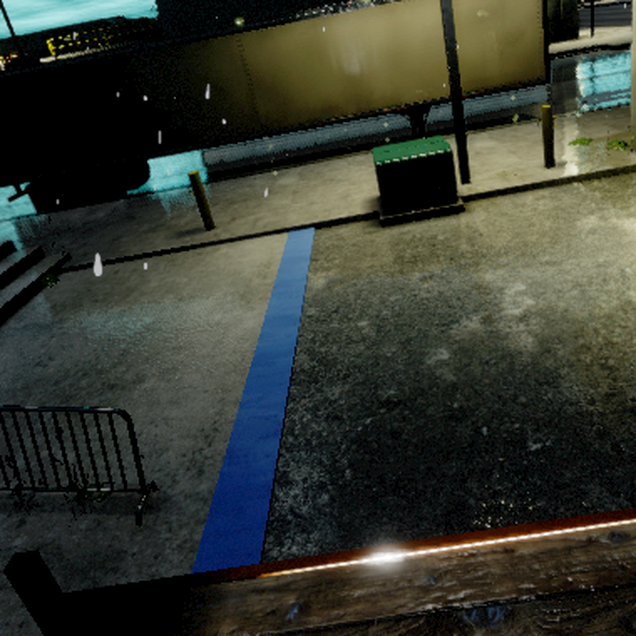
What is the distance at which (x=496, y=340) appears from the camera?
5725mm

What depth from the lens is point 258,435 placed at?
5.24 metres

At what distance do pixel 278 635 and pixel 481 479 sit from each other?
324 centimetres

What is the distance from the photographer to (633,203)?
7.98m

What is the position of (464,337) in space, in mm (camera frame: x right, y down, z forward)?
(1644, 187, 5915)

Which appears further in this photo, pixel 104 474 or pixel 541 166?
pixel 541 166

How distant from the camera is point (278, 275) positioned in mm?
8420

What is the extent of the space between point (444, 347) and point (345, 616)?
471cm

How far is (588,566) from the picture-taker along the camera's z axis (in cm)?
128

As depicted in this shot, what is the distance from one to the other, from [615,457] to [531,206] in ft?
18.7

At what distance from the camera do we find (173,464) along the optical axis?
17.0 feet

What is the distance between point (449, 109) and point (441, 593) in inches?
792

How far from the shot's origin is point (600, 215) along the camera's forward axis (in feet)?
25.8

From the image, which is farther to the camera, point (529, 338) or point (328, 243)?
point (328, 243)

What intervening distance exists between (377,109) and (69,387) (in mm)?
10258

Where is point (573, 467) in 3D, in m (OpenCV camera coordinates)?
(1.96, 1.12, 4.12)

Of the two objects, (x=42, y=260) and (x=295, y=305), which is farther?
(x=42, y=260)

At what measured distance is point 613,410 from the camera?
177 inches

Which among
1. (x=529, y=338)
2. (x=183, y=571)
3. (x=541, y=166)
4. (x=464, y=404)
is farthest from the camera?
(x=541, y=166)

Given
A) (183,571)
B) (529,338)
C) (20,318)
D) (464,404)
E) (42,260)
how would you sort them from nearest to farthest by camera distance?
(183,571) < (464,404) < (529,338) < (20,318) < (42,260)

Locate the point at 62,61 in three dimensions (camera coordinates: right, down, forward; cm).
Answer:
(-645, -658, 1344)

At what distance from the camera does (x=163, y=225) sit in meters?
12.0

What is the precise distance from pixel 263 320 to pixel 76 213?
992 cm
